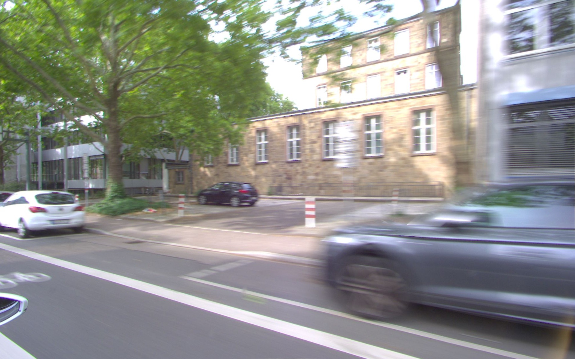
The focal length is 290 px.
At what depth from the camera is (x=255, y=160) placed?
28878 mm

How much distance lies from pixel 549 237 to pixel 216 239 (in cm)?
770

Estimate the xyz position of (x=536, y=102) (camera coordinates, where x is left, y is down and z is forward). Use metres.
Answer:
(-7.74, -2.46, 9.16)

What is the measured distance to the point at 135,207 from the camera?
47.3ft

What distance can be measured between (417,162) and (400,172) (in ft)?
4.47

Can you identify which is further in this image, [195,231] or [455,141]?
[195,231]

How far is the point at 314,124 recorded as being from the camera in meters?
25.6

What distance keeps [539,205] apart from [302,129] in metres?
23.2

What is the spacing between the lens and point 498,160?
1005 centimetres

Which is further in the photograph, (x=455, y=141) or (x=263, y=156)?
(x=263, y=156)

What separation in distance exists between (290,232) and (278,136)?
19323 mm

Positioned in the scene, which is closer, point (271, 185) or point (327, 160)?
point (327, 160)

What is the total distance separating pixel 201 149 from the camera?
27179 millimetres

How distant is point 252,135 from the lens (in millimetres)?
29067

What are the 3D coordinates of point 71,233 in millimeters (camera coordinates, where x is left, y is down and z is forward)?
(7485, 1619, 10161)

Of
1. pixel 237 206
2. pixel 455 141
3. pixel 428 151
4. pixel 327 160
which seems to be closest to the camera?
pixel 455 141

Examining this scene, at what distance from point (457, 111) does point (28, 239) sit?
12.7 meters

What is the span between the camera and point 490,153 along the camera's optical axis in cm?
1040

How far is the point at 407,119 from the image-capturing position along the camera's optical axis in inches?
852

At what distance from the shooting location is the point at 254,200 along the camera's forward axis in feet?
58.1

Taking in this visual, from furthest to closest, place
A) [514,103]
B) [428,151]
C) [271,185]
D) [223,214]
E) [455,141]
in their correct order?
[271,185]
[428,151]
[223,214]
[514,103]
[455,141]

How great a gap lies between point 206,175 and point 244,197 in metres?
16.7

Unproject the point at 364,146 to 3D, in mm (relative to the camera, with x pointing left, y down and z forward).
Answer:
(-6138, -2980, 23448)
